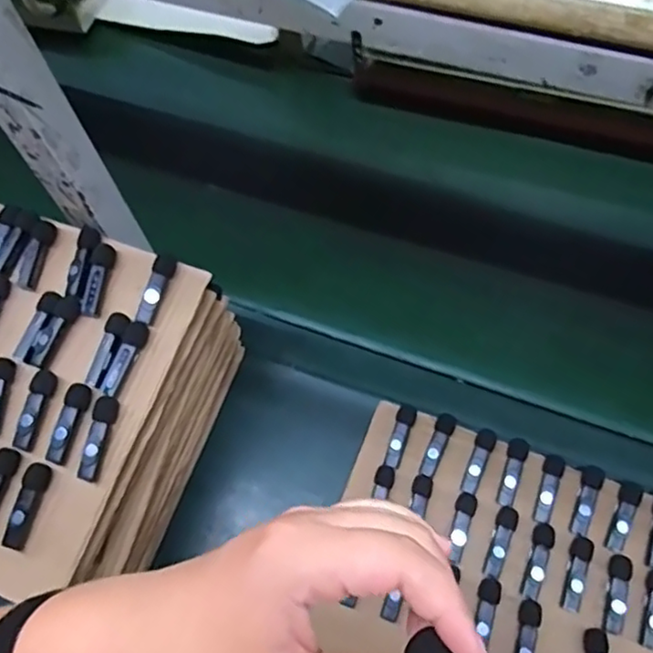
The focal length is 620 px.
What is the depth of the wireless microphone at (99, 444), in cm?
50.0
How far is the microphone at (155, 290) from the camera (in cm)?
54.0
